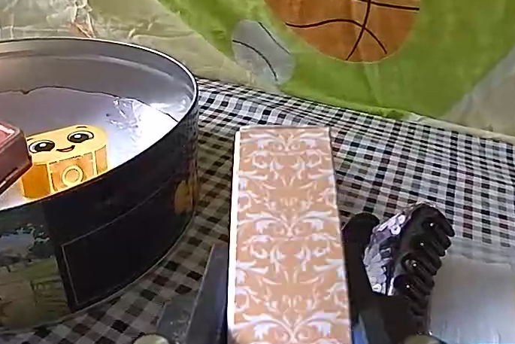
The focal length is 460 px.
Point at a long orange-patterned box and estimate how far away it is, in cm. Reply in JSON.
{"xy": [288, 284], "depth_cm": 9.3}
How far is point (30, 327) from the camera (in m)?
0.179
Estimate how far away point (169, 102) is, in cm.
35.0
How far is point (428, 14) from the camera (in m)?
0.383
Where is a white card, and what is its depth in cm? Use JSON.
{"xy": [479, 290], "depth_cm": 21.0}
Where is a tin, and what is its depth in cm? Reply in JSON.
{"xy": [125, 214], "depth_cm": 19.9}
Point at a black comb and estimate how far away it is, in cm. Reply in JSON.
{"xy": [416, 253], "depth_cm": 20.0}
